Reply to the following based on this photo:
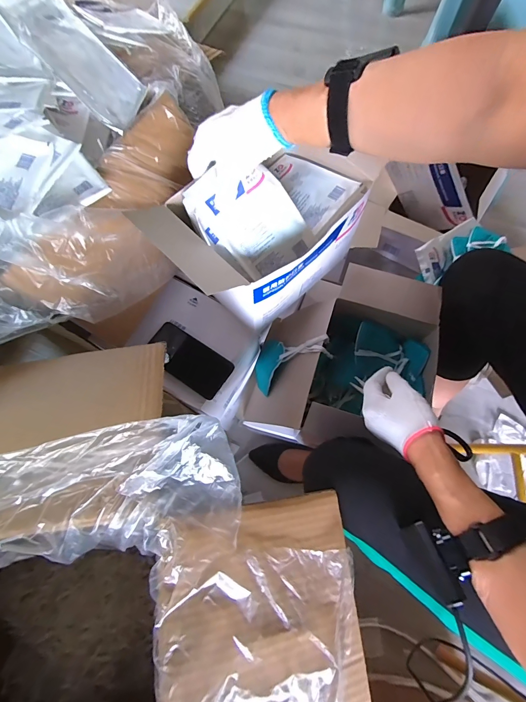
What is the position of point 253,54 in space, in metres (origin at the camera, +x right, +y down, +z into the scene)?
(-0.045, -1.361, 1.478)

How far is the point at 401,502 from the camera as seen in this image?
1.181 ft

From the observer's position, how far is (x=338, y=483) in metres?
0.396

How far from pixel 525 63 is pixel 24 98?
526mm

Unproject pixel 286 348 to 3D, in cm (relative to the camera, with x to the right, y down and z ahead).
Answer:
(4.7, -0.6, 65.8)

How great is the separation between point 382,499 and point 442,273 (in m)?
0.650

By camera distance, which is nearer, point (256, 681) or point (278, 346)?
point (256, 681)

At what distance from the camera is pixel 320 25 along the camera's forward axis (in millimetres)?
1599

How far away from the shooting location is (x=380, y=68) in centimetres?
28.2

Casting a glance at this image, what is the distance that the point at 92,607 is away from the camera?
0.636m

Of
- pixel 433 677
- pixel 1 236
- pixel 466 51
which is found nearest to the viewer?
pixel 466 51

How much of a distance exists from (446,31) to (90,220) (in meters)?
1.323

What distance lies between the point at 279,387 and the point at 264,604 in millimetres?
385

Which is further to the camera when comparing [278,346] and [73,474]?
[278,346]

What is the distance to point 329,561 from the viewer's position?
1.102 feet

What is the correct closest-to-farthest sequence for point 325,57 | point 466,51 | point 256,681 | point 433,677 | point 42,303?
point 466,51, point 256,681, point 42,303, point 433,677, point 325,57

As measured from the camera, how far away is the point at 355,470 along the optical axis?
391mm

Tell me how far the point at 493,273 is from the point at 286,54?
154.1 cm

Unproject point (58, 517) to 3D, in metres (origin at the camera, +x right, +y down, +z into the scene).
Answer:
(-0.199, 0.161, 0.313)

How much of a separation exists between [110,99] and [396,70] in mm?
448

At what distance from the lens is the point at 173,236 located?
1.405 feet

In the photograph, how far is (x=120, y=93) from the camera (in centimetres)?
51.9

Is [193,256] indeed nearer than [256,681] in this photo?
No
